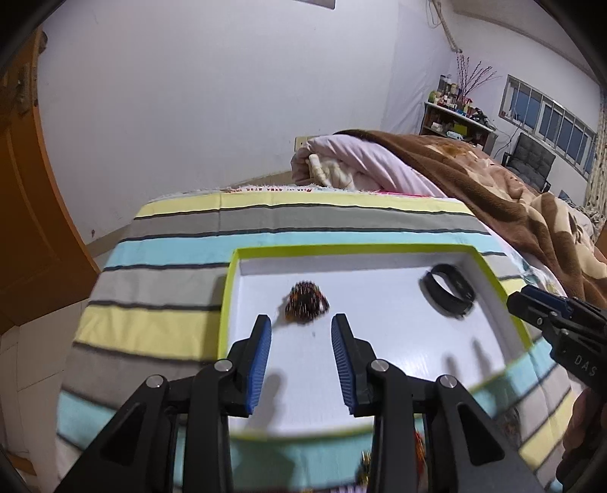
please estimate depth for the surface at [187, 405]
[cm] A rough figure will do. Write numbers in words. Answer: six centimetres
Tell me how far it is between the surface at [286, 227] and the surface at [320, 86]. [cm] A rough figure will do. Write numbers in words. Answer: one hundred twenty-six centimetres
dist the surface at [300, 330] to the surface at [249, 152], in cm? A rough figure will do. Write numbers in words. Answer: one hundred nineteen centimetres
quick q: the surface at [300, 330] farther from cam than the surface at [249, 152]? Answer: nope
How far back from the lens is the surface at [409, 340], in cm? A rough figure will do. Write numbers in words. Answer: eighteen centimetres
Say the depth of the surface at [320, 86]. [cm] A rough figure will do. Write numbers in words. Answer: one hundred seven centimetres
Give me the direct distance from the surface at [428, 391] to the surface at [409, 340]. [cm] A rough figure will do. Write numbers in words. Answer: thirteen centimetres
